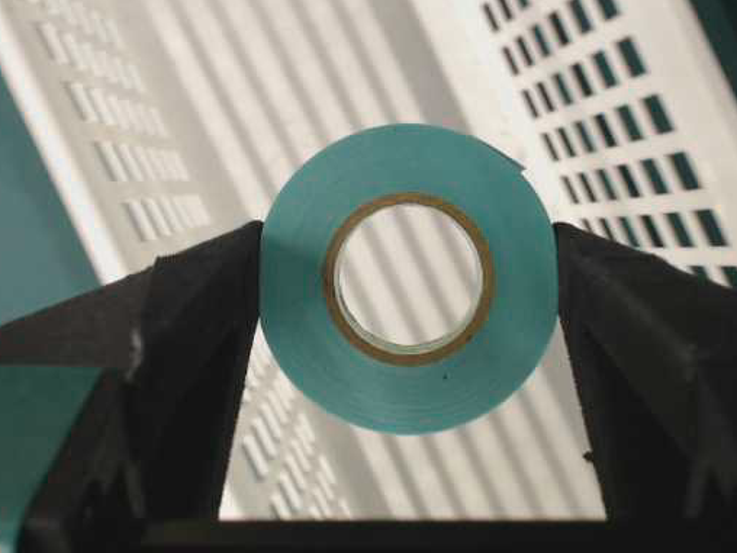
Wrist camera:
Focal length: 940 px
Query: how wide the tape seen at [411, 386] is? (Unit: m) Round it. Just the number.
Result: 0.05
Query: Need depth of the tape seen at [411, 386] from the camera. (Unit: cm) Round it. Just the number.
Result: 16
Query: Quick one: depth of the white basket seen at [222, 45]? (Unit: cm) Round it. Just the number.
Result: 32
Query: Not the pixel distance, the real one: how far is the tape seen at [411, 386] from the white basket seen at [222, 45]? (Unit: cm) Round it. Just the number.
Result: 19
